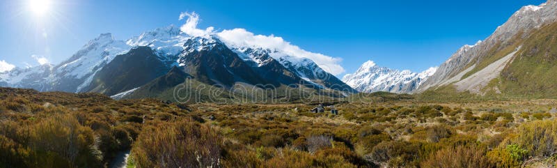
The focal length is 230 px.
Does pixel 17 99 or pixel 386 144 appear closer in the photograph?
pixel 386 144

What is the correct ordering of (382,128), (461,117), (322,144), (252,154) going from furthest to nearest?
(461,117) → (382,128) → (322,144) → (252,154)

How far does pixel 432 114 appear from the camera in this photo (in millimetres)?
26031

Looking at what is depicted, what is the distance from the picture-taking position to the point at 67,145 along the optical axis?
259 inches

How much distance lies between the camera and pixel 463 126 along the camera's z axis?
1678 centimetres

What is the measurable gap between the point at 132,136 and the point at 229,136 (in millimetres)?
5284

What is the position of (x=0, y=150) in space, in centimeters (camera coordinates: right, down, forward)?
(-624, 148, 513)

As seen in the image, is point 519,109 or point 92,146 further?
point 519,109

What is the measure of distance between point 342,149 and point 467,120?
20.7 meters

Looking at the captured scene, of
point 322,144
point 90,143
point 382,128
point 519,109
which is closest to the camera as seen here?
point 90,143

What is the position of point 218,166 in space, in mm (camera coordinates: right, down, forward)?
(-1302, 1812, 5008)

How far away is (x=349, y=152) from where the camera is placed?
7.60m

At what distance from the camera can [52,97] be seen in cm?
3141

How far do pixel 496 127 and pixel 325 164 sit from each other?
15.7 m

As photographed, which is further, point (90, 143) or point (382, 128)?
point (382, 128)

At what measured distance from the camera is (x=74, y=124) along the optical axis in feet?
24.0

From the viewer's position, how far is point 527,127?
6.76m

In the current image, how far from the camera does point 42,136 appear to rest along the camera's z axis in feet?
20.3

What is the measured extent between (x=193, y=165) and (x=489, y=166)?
655 centimetres

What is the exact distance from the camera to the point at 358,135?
13.4 m

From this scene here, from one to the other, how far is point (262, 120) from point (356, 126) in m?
10.7

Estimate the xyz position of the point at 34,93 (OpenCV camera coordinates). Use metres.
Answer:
(-36.84, 1.47, 34.56)

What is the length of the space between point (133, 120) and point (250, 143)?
12.1 m
